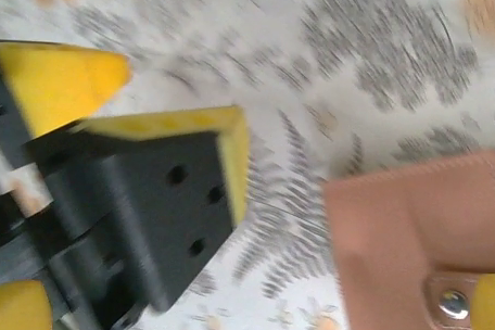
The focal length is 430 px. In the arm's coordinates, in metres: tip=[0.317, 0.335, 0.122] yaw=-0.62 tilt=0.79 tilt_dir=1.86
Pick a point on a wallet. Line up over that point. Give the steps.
Wallet: at (416, 248)
Spot straight below the gripper: (404, 229)
Offset right in the picture ~ 0.004 m
Offset up in the picture ~ -0.007 m
Picture right, in the arm's axes = (cos(yaw), sin(yaw)) = (cos(-0.62), sin(-0.62)) = (0.814, -0.581)
Picture up, in the arm's axes = (-sin(yaw), cos(yaw)) = (0.581, 0.814)
Move = offset right * picture right + offset up * picture up = 0.004 * (0.814, -0.581) + (-0.007) * (0.581, 0.814) = (-0.001, -0.008) m
Goal = tip + move = (0.317, 0.335) + (-0.001, -0.008) = (0.316, 0.327) m
Length of the move = sqrt((-0.001)**2 + (-0.008)**2) = 0.008 m
Lined up before the move (within 0.02 m)? 0.008 < 0.02, so yes
